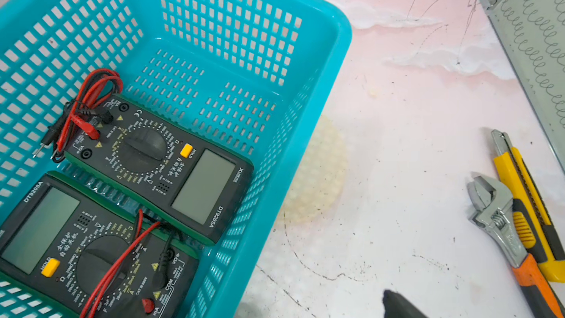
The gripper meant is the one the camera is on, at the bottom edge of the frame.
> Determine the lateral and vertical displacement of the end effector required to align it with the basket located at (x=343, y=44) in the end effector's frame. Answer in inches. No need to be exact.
3 inches to the right; 3 inches up
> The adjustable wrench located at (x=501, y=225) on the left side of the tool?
nope
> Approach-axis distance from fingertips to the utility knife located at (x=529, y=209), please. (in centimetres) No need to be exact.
16 centimetres
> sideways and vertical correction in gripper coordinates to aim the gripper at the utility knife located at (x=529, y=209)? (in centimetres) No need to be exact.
29 centimetres to the right; 7 centimetres down
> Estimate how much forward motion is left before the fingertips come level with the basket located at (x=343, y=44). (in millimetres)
176 millimetres
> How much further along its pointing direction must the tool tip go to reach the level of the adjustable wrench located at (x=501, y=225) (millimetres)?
155 millimetres
